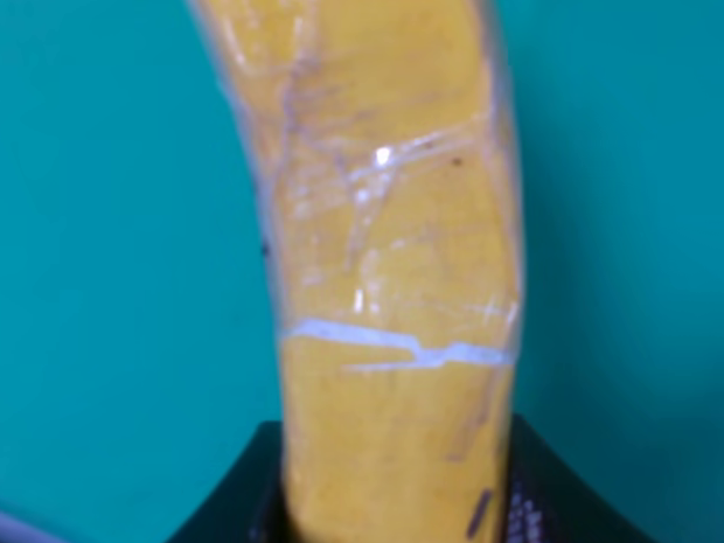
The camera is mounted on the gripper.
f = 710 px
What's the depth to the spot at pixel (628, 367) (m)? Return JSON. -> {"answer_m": 0.285}
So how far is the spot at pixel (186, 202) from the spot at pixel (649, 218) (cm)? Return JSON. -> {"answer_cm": 17.5}
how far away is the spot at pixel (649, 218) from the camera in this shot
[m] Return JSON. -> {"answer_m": 0.269}
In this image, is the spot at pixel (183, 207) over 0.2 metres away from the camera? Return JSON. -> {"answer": true}
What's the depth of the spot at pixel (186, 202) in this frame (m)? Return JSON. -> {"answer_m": 0.270}
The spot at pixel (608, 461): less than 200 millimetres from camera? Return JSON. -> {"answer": false}
